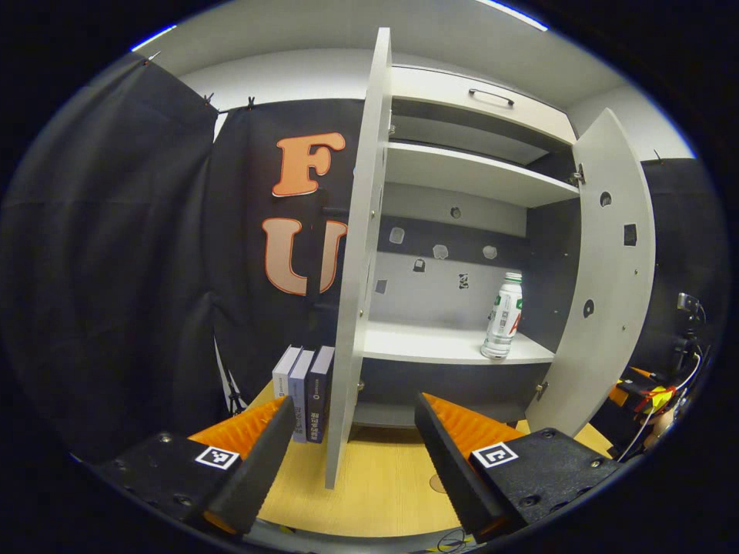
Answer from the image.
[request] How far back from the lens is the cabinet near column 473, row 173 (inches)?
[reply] Close to 19.3 in.
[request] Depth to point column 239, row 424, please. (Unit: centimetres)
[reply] The depth is 8.9 cm.
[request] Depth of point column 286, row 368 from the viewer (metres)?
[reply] Maybe 0.479 m.
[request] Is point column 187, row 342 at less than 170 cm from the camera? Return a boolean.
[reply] true
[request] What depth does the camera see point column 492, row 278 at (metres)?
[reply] Its depth is about 0.704 m.
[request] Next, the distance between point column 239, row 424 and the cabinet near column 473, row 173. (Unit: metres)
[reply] 0.618 m
